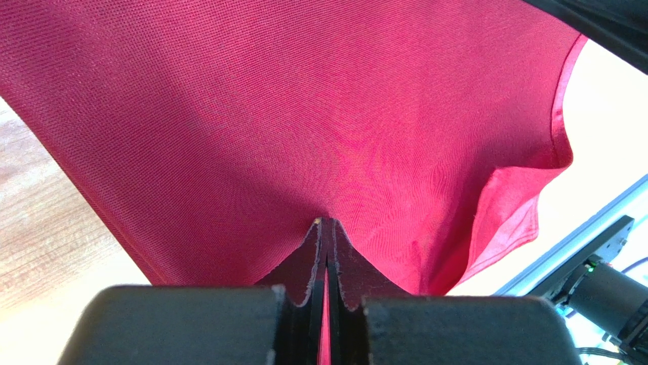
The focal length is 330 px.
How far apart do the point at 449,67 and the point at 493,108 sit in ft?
0.156

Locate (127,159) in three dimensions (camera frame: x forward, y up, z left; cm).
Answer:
(9.7, 0.8, 6.0)

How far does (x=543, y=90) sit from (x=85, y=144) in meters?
0.222

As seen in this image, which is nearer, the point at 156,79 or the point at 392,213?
the point at 156,79

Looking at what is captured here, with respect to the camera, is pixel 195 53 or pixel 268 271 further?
pixel 268 271

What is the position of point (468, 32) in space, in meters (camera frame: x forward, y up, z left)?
(0.146, 0.069, -0.062)

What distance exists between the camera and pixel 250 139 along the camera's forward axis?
11.4 centimetres

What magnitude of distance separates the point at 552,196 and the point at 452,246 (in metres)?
0.114

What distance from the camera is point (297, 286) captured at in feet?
0.249

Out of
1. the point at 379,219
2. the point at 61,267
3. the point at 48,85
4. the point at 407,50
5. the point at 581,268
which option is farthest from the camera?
the point at 581,268

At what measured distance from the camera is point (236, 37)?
9.9 cm

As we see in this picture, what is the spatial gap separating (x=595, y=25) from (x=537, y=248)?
0.273 metres

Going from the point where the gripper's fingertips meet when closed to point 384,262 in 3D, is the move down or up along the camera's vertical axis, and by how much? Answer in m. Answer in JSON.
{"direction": "down", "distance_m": 0.026}

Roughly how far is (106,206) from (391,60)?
114mm

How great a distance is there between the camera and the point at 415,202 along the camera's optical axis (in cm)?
17.9

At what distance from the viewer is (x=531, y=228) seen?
0.262 meters

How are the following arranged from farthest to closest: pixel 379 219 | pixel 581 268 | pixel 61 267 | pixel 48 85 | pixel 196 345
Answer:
pixel 581 268 > pixel 379 219 > pixel 61 267 > pixel 48 85 > pixel 196 345

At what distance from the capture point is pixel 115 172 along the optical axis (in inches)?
3.80

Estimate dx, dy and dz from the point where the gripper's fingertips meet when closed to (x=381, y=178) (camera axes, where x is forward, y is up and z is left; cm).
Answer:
(0.8, 2.2, -2.6)

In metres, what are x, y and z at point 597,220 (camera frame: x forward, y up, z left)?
(0.353, -0.037, -0.292)

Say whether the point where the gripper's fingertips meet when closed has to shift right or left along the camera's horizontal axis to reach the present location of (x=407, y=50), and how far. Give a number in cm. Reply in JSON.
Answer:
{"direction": "right", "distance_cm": 3.3}

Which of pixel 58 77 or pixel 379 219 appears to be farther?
pixel 379 219

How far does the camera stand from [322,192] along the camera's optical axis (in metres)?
0.143

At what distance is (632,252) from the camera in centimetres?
45.0

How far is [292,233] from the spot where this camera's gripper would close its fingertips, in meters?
0.016

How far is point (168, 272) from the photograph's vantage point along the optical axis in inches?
4.72

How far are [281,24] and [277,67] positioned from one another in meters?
0.013
